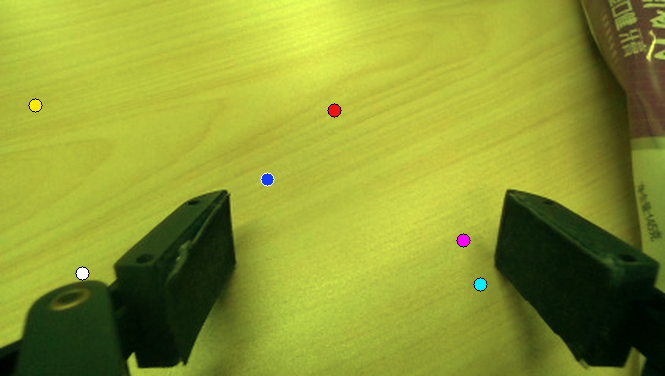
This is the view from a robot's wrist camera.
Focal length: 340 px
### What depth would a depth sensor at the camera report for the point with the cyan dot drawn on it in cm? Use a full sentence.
The point with the cyan dot drawn on it sits 10.0 cm from the camera.

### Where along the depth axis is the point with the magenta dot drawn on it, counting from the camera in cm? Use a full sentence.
From the lens, the point with the magenta dot drawn on it is about 10.7 cm away.

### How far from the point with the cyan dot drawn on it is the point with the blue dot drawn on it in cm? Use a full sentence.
The point with the blue dot drawn on it and the point with the cyan dot drawn on it sit about 7.5 cm from each other.

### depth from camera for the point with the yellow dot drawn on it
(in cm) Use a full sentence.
The z-distance from the camera to the point with the yellow dot drawn on it is 13.2 cm.

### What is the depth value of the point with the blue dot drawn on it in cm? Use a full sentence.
The distance from the camera to the point with the blue dot drawn on it is 11.7 cm.

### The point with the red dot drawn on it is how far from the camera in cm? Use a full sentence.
The point with the red dot drawn on it is at a depth of 13.2 cm.

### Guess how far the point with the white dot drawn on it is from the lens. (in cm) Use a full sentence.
The point with the white dot drawn on it lies at roughly 10.2 cm from the camera.

